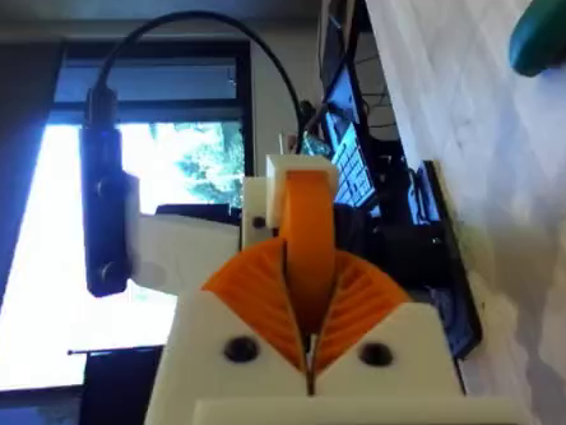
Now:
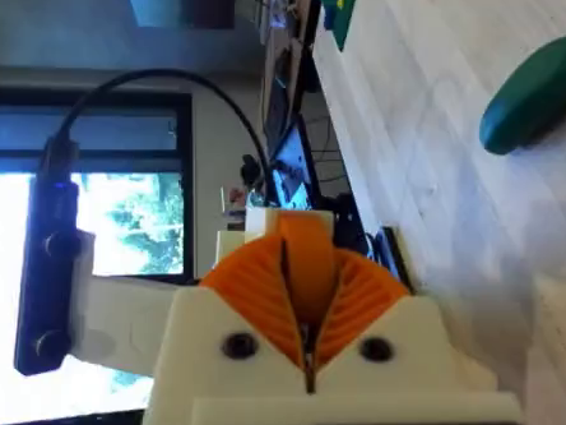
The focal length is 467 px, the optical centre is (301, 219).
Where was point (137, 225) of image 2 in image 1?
[203, 175]
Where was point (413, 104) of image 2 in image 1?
[455, 32]
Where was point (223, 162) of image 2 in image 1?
[279, 110]
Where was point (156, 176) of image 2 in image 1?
[219, 126]
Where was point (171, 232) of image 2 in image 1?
[236, 182]
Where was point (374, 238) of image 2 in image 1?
[415, 172]
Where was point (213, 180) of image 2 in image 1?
[271, 128]
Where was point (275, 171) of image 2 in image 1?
[328, 113]
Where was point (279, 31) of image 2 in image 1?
out of view
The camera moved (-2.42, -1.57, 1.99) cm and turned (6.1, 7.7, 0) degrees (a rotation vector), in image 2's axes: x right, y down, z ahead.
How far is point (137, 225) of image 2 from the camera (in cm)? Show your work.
In image 1: (203, 175)
Lens distortion: small
With the camera's turn undone = (203, 175) rotated by (-6.1, -7.7, 0) degrees = (136, 224)
Disparity in x = 136 - 137 = -1 px, too small to triangulate
Depth ≈ 261.3 cm
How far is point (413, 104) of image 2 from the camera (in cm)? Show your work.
In image 1: (455, 32)
Lens distortion: small
With the camera's turn undone = (455, 32) rotated by (-6.1, -7.7, 0) degrees = (384, 93)
Disparity in x = 384 - 413 = -29 px
Pixels from centre = 384 - 301 = 83 px
Depth = (focal length * move right - pixels from centre * move ahead) / disparity = (467 * (-2.42) - 83 * 1.99) / (-29) = (-1130.14 - 165.17) / (-29) = -1295.31 / (-29) = 44.7 cm
